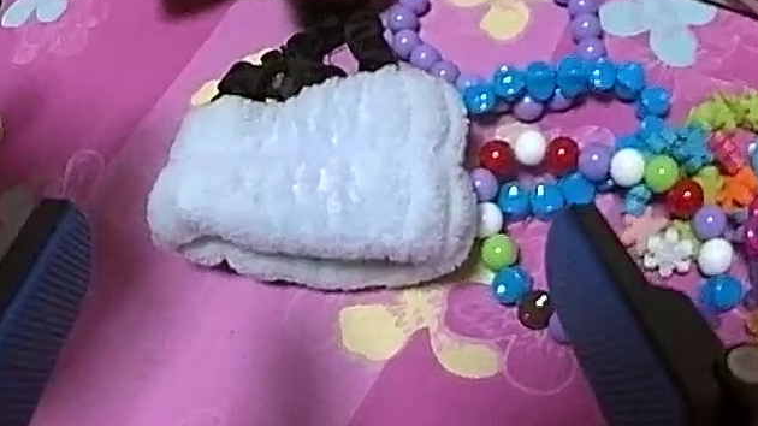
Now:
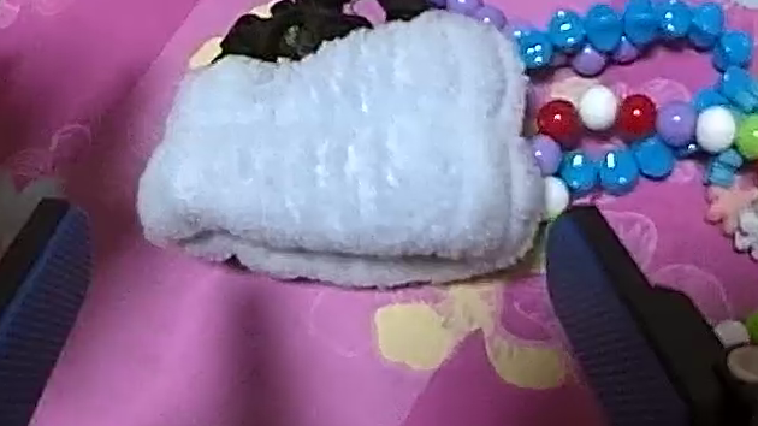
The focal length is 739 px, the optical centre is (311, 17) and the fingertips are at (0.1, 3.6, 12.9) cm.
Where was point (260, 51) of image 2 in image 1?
[251, 92]
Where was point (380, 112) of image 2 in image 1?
[346, 144]
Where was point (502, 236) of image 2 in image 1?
[440, 246]
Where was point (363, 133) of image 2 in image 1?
[332, 161]
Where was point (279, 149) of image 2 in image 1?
[264, 172]
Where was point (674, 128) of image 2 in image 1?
[593, 165]
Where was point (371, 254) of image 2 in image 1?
[336, 258]
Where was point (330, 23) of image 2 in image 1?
[310, 71]
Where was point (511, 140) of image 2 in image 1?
[452, 171]
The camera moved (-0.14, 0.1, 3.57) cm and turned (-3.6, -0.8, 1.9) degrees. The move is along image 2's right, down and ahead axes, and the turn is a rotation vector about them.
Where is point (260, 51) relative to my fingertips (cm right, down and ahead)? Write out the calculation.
In image 1: (251, 92)
Lens distortion: small
Without the rotation = (251, 92) rotated by (3.6, 0.8, -1.9) degrees = (263, 47)
Shift in y = 47 - 51 = -4 px, too small to triangulate
Depth by eye ≈ 19.4 cm
Right of the camera = (x - centre x) × depth / focal length = (260 - 311) × 19.4 / 739 = -1.3 cm
Down from the camera = (y - centre y) × depth / focal length = (51 - 17) × 19.4 / 739 = 0.9 cm
Offset = (right, down, depth) - fingertips = (-1.3, 0.9, 19.4) - (0.1, 3.6, 12.9) = (-1.4, -2.7, 6.5) cm
If I closed now, would that point be between the fingertips? no
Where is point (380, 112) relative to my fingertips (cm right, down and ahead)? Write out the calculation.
In image 1: (346, 144)
Lens distortion: small
Without the rotation = (346, 144) rotated by (3.6, 0.8, -1.9) degrees = (359, 95)
Shift in x = 359 - 380 = -21 px
Pixels from centre = 359 - 311 = 48 px
Depth = (focal length × move right - pixels from centre × move ahead) / shift = (739 × (-0.14) - 48 × 3.57) / (-21) = (-103.46 - 171.36) / (-21) = -274.82 / (-21) = 13.1 cm
Right of the camera = (x - centre x) × depth / focal length = (380 - 311) × 13.1 / 739 = 1.2 cm
Down from the camera = (y - centre y) × depth / focal length = (112 - 17) × 13.1 / 739 = 1.7 cm
Offset = (right, down, depth) - fingertips = (1.2, 1.7, 13.1) - (0.1, 3.6, 12.9) = (1.1, -1.9, 0.2) cm
If I closed now, would that point be between the fingertips? no
